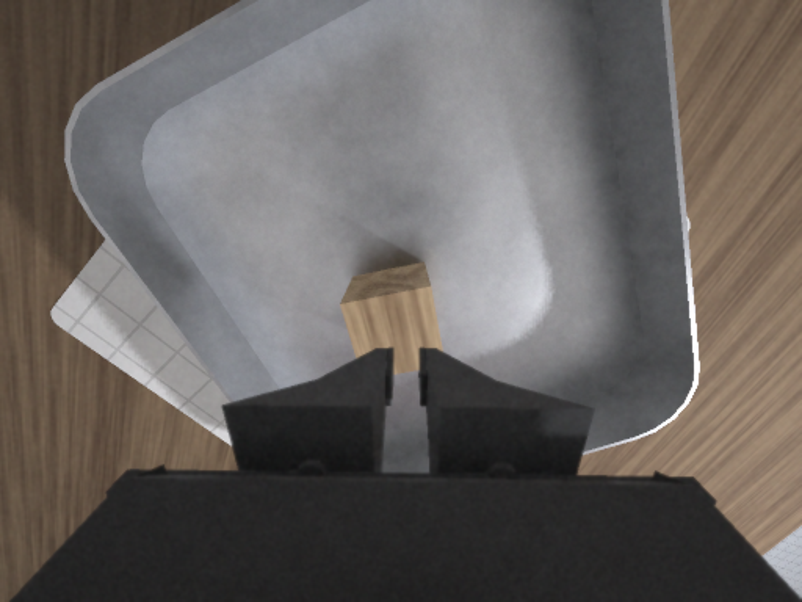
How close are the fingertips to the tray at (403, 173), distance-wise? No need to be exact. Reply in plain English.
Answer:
Right now, the tray is 13 cm from the gripper tips.
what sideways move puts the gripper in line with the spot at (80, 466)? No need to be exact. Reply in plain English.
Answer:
The left/right gap between the gripper fingers and the spot at (80, 466) measures 30 cm to the left.
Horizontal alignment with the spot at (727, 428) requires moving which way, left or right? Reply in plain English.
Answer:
The side of the gripper that the spot at (727, 428) is on is the right.
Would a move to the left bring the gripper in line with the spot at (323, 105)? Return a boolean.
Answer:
True
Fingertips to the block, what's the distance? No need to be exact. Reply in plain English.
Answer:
The gap between the jaw tips and the block is about 7 cm.
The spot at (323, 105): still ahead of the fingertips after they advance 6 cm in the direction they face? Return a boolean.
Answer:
True
